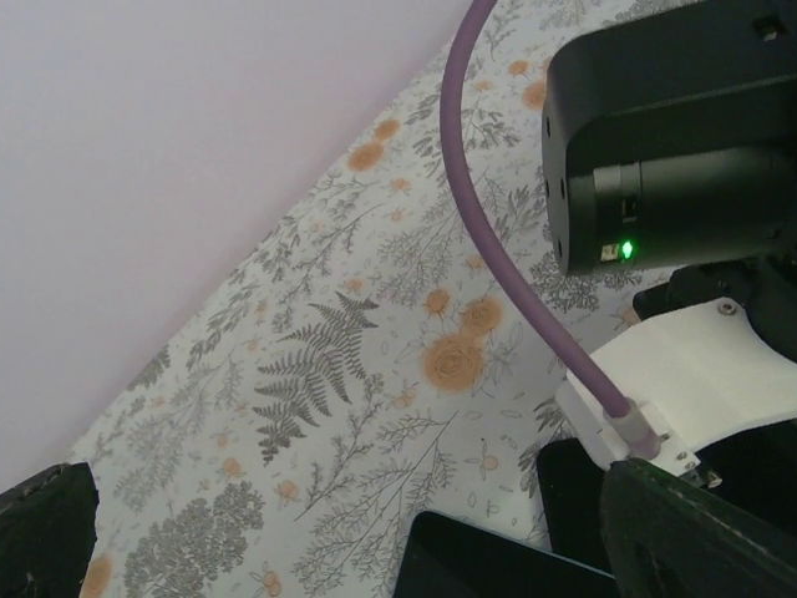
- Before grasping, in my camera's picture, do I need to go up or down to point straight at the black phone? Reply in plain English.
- It's down.
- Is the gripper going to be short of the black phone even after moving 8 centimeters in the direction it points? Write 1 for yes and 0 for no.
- 1
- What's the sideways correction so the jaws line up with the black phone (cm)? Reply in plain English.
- That's 7.2 centimeters right.
